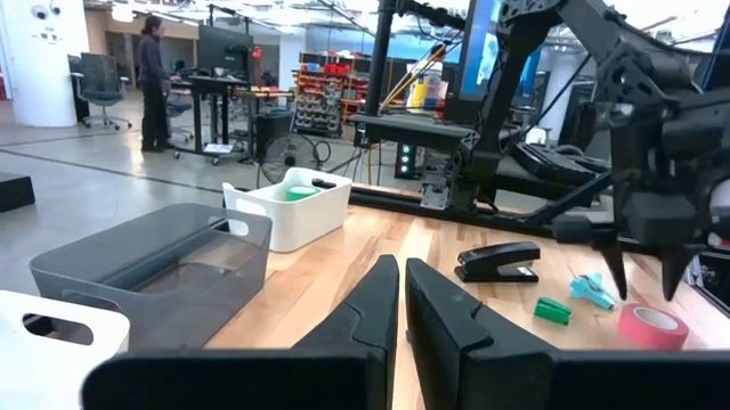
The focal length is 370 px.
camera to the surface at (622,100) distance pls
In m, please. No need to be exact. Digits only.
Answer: 0.40
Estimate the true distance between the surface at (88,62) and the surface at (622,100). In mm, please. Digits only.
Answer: 5352
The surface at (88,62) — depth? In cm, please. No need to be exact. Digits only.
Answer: 416
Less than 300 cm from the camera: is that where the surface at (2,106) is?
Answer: No
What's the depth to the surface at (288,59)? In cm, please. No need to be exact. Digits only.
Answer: 437
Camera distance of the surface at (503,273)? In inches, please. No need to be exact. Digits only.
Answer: 21
